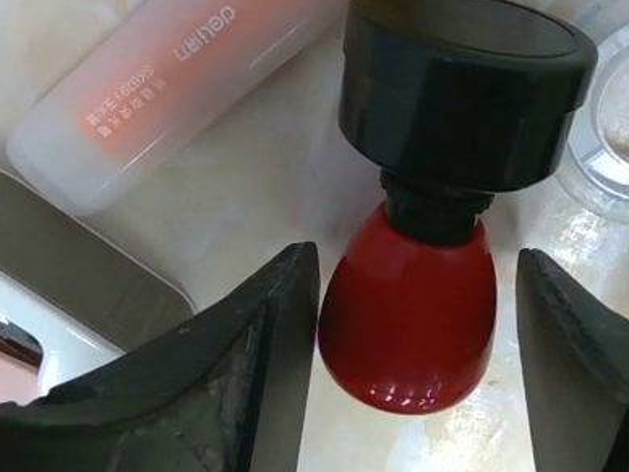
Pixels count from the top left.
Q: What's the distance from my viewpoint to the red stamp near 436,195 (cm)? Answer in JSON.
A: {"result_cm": 11.8}
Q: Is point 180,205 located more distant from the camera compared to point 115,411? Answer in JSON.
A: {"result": true}
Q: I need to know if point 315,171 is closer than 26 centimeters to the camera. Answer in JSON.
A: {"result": true}
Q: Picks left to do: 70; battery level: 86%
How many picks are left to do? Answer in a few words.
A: 70 picks
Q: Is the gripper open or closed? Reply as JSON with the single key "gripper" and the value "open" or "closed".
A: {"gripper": "open"}
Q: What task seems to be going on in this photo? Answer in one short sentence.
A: The gripper seems to be lining up to grasp the object with the red rounded handle.
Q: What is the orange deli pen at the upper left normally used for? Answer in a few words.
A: highlighting text
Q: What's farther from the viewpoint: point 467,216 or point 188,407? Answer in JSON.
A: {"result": "point 467,216"}
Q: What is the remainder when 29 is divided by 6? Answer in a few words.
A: 5
